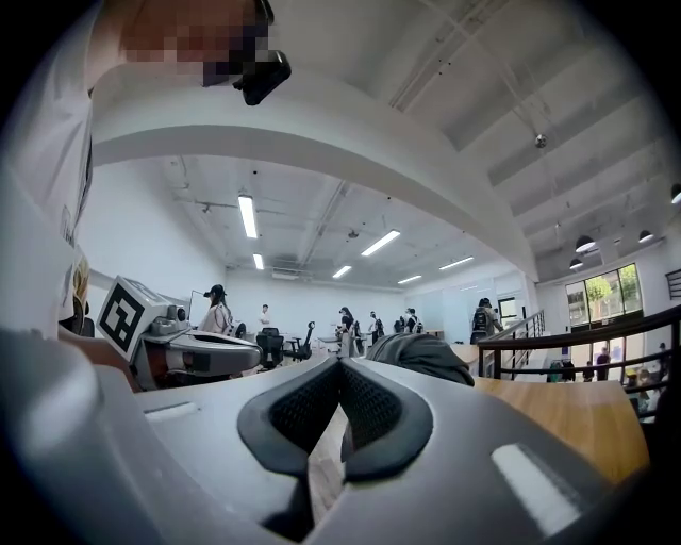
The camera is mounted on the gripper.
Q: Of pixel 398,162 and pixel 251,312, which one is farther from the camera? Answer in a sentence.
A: The more distant is pixel 251,312.
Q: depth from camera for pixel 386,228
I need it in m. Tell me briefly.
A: Looks like 4.11 m.
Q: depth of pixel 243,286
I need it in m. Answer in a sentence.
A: That's 5.44 m.
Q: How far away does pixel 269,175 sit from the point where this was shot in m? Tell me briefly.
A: Roughly 2.32 m from the viewpoint.
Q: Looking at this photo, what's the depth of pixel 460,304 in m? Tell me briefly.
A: About 5.02 m.
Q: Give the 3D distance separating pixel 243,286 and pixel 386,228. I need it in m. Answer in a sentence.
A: My estimate is 5.27 m.
